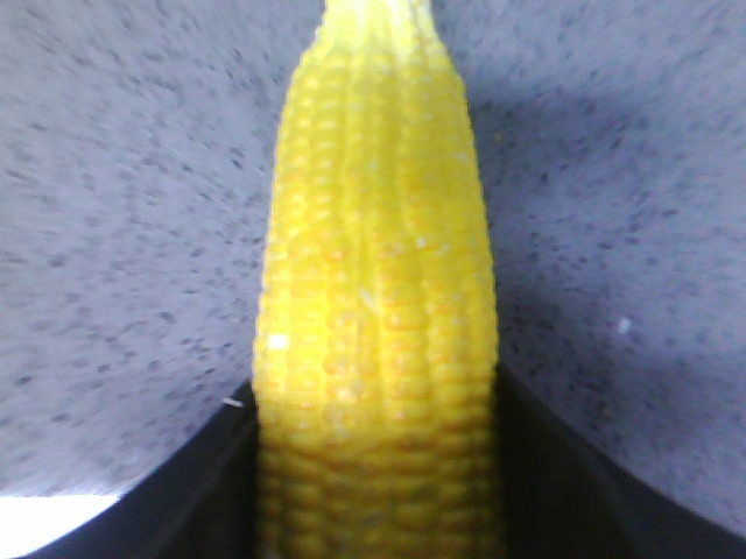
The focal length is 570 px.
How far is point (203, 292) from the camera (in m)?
0.157
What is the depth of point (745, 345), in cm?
16.7
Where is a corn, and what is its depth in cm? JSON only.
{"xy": [377, 342], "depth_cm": 9.0}
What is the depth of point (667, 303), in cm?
16.6
